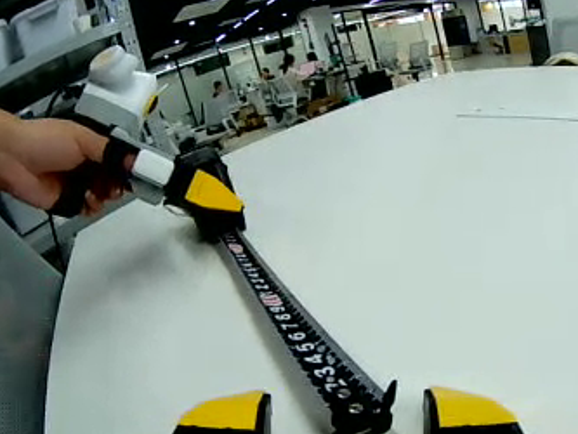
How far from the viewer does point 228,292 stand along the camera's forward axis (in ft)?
0.821

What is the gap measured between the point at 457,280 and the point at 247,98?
5.723 metres

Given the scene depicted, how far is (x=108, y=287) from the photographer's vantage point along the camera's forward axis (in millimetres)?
334

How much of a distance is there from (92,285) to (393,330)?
0.327 meters

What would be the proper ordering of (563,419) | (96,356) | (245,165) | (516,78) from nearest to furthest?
(563,419) → (96,356) → (245,165) → (516,78)

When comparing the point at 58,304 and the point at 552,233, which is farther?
the point at 58,304

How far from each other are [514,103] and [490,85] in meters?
0.243

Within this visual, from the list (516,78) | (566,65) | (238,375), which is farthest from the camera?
(566,65)

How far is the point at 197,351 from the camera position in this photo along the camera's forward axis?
0.653 feet

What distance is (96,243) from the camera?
509mm

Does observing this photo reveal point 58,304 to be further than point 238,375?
Yes

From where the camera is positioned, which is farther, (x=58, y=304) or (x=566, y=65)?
(x=566, y=65)

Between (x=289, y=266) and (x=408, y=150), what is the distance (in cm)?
23.8

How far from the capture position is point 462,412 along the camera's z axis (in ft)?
0.269

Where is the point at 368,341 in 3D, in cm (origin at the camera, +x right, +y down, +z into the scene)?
(3.6, 5.8, 16.2)

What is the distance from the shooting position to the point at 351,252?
0.244m

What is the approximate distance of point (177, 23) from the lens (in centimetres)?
519.0

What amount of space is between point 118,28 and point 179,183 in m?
1.012

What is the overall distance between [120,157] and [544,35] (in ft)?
18.530

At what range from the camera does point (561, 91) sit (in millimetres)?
481

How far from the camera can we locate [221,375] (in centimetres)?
17.4

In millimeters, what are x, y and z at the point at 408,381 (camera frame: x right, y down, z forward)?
(46, 67, 132)

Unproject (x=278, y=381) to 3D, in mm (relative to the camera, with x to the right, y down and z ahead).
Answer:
(-7, 75, 159)
